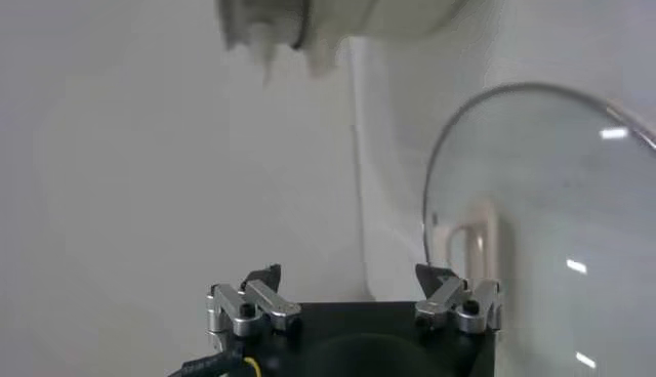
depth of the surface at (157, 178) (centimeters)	60.3
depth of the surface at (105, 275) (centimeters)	60.9
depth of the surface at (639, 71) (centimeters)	18.5
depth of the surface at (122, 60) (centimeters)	56.1
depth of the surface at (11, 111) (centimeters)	55.0
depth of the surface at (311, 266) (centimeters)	69.7
